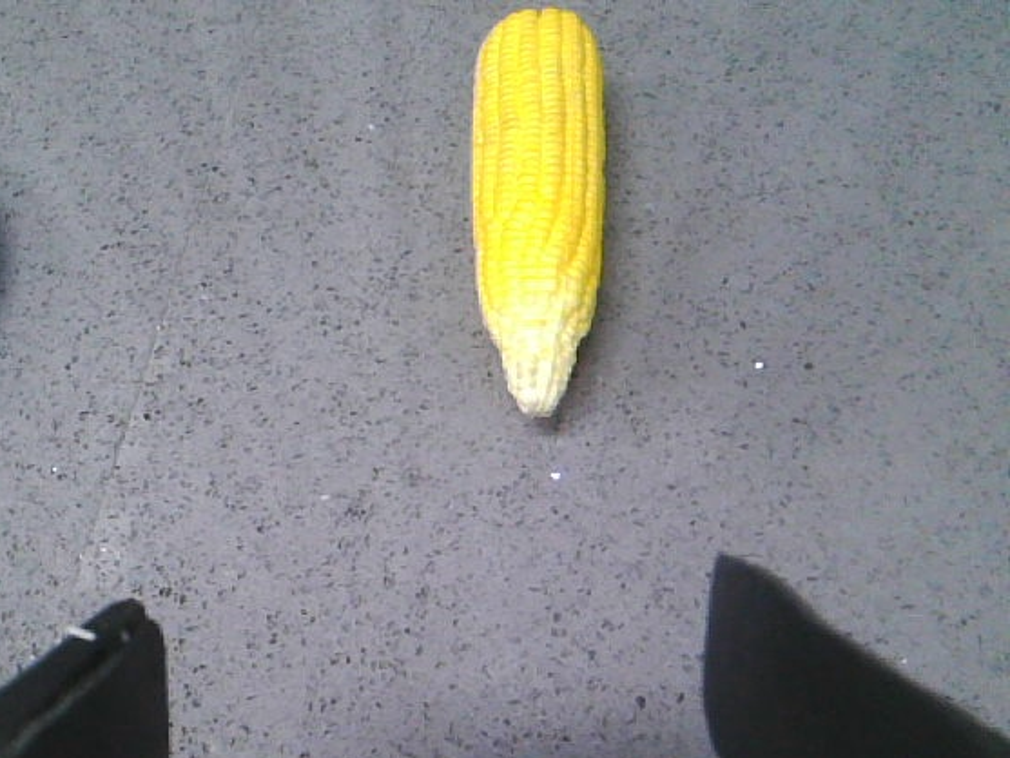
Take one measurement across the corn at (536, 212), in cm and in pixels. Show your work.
Actual span ≈ 4.6 cm
Endpoints: (472, 212), (604, 212)
Span in the image = 604 - 472 = 132 px
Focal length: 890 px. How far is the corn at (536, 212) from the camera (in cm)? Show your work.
Depth = focal length * actual span / span in the image = 890 * 4.6 / 132 = 31.0 cm
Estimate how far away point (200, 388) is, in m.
0.32
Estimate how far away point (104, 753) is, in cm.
9.6
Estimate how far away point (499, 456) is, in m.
0.30
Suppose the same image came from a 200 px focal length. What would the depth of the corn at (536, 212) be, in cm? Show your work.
Depth = focal length * actual span / span in the image = 200 * 4.6 / 132 = 7.0 cm
